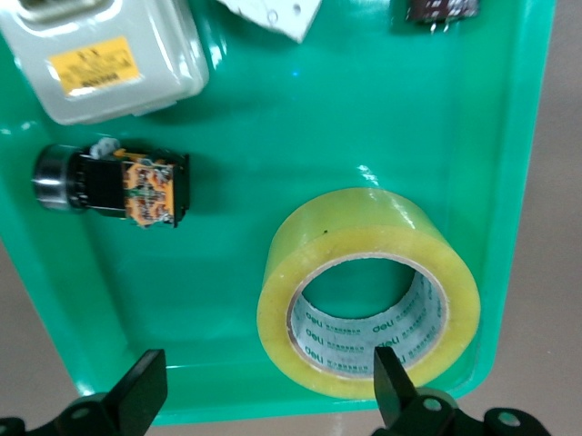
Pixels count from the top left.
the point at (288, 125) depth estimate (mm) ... 180
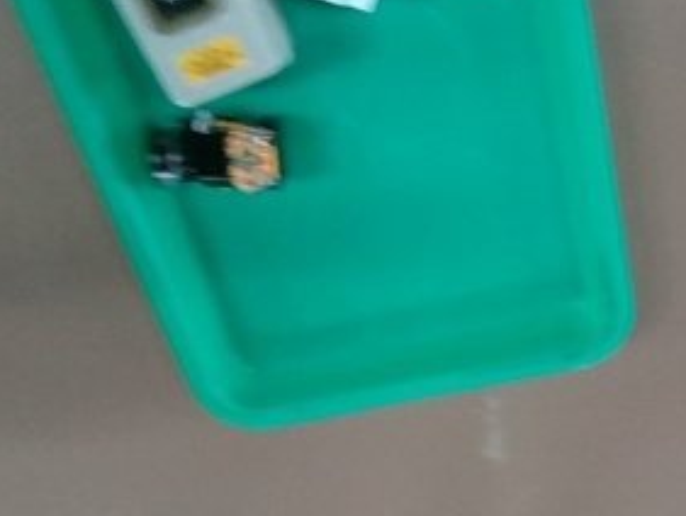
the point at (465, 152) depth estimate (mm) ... 516
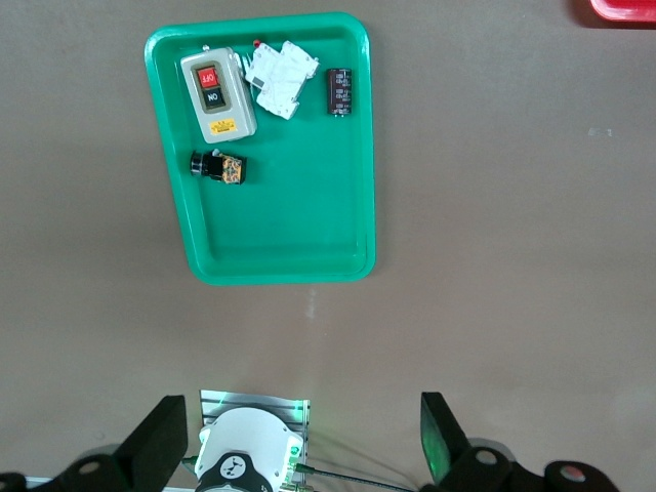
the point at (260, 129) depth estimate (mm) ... 508
